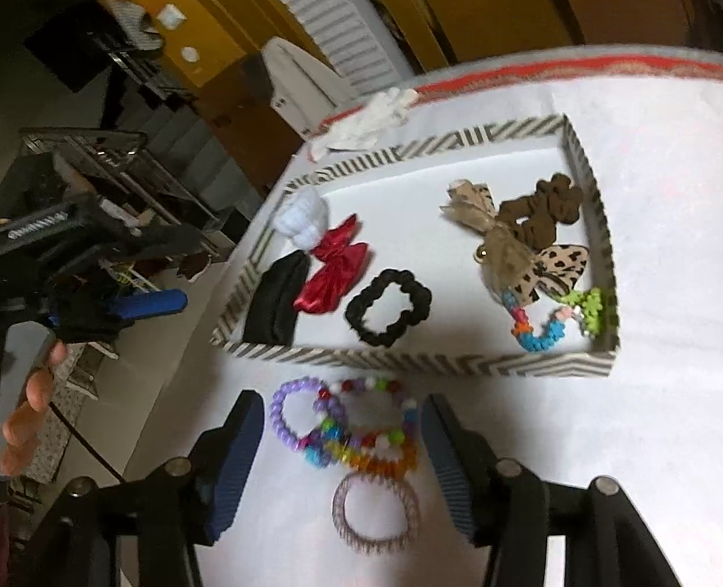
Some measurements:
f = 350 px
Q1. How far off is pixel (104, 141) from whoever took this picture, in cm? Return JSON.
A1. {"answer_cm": 169.9}

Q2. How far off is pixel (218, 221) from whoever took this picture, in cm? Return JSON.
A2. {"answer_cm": 221.4}

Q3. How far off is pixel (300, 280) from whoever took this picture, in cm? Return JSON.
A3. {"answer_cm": 33.4}

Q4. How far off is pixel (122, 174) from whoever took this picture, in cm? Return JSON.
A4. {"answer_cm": 169.0}

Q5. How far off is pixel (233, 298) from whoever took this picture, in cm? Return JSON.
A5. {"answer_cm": 34.2}

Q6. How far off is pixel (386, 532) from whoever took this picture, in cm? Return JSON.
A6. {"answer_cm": 17.7}

